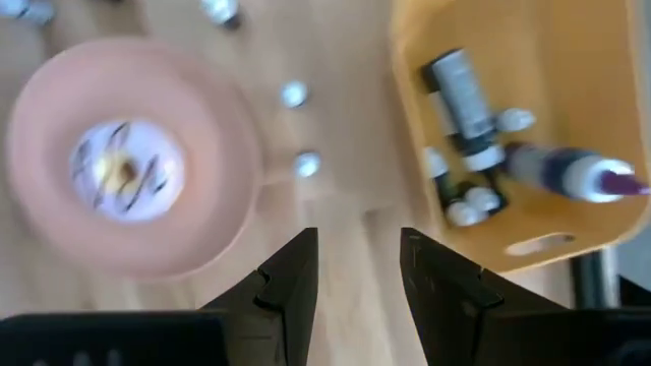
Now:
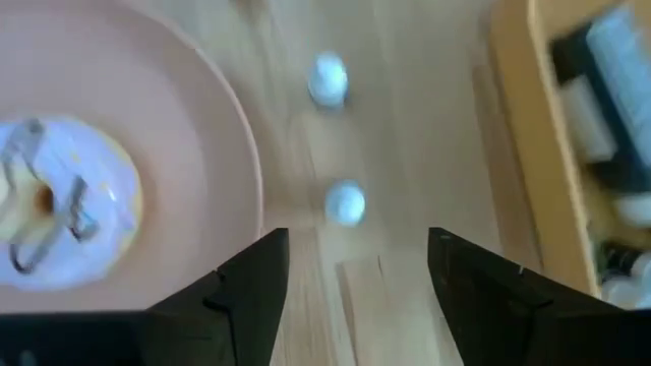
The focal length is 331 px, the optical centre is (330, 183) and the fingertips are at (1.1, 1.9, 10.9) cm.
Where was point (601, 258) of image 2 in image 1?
[451, 192]
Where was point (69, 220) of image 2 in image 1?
[147, 182]
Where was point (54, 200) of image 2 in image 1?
[137, 169]
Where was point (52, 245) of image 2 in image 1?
[139, 196]
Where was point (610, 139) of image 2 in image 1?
[453, 125]
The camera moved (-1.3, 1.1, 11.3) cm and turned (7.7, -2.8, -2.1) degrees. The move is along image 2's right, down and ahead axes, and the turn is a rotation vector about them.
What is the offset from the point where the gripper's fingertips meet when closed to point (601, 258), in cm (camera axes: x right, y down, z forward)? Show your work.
In image 1: (451, 192)
Lens distortion: small
Without the rotation = (451, 192) rotated by (-7.7, 2.8, 2.1) degrees = (470, 242)
Parallax in x = 470 - 601 = -131 px
Pixels from centre = 470 - 330 = 140 px
Depth = (focal length * move right - pixels from centre * move ahead) / parallax = (331 * (-1.3) - 140 * 11.3) / (-131) = (-430.3 - 1582) / (-131) = -2012.3 / (-131) = 15.4 cm
Right of the camera: about 12.8 cm
Down from the camera: about 3.5 cm
Offset = (right, down, depth) - fingertips = (12.8, 3.5, 15.4) - (1.1, 1.9, 10.9) = (11.7, 1.6, 4.5) cm
Is that point where the fingertips would close? no
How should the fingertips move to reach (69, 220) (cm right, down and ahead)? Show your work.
In image 1: (147, 182)
Lens distortion: small
Without the rotation = (147, 182) rotated by (-7.7, 2.8, 2.1) degrees = (166, 220)
Parallax in x = 166 - 69 = 97 px
Pixels from centre = 166 - 330 = -164 px
Depth = (focal length * move right - pixels from centre * move ahead) / parallax = (331 * (-1.3) - (-164) * 11.3) / 97 = (-430.3 - (-1853.2)) / 97 = 1422.9 / 97 = 14.7 cm
Right of the camera: about -11.8 cm
Down from the camera: about 1.6 cm
Offset = (right, down, depth) - fingertips = (-11.8, 1.6, 14.7) - (1.1, 1.9, 10.9) = (-12.9, -0.3, 3.8) cm
Is that point where the fingertips would close? no
